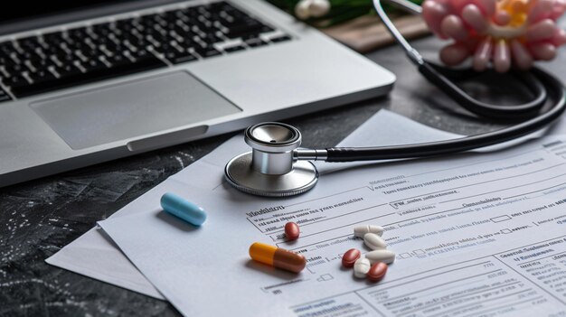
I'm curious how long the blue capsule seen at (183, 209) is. 23 mm
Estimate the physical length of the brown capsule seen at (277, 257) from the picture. 25 mm
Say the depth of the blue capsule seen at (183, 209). 539 mm
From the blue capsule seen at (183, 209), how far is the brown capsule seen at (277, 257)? 56 mm
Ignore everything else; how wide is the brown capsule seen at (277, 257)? 8 mm
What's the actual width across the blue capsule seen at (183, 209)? 9 mm
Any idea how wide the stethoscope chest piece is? 42 mm
